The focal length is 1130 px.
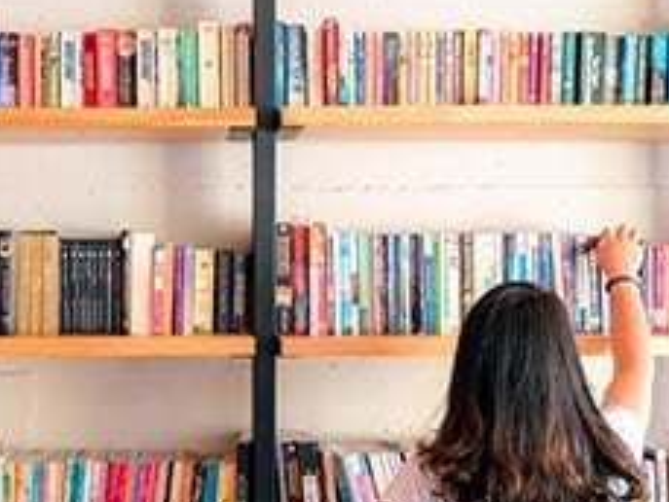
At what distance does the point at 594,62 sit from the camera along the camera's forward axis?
210 cm

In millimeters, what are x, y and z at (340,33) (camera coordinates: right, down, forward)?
(8, -390, 2047)

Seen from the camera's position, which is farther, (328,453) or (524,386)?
(328,453)

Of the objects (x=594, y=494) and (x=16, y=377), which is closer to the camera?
(x=594, y=494)

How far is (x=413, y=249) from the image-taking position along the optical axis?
2065mm

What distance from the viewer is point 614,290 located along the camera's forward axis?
1959 mm

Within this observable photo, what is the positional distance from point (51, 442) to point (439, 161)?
95 cm

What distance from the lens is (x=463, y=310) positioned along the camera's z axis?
6.79 ft

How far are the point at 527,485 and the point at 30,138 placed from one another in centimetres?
122

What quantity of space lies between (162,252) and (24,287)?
252mm

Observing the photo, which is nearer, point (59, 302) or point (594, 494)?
point (594, 494)

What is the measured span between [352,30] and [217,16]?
30cm

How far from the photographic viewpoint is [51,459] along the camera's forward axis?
2.06 m

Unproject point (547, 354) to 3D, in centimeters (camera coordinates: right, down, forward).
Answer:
(28, 14, 152)

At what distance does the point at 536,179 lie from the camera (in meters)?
2.28

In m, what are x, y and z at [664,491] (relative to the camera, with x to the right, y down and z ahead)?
(0.60, 0.44, 2.13)

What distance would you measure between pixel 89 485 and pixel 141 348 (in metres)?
0.31

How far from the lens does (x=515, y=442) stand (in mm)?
1499

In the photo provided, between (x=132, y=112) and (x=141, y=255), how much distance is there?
26 cm

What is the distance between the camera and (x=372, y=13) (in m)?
2.27

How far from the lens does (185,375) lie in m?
2.23
